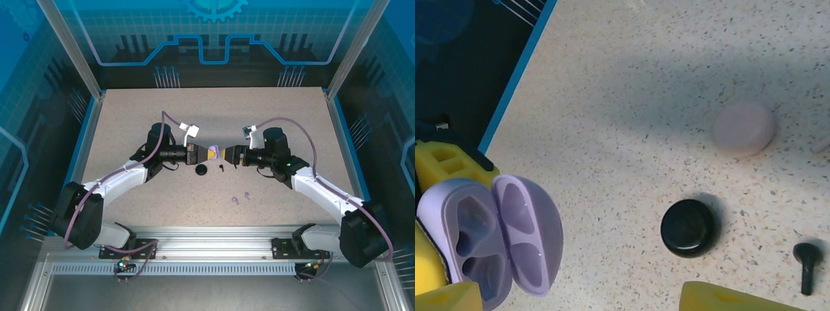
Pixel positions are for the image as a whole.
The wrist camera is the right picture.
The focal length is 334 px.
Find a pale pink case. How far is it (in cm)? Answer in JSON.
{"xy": [743, 128], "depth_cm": 26.1}
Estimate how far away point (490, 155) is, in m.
0.657
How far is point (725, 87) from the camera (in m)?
0.308
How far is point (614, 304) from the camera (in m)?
0.318
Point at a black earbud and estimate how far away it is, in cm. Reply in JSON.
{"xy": [807, 263], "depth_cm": 20.8}
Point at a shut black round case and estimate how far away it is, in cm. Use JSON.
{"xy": [690, 228], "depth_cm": 26.5}
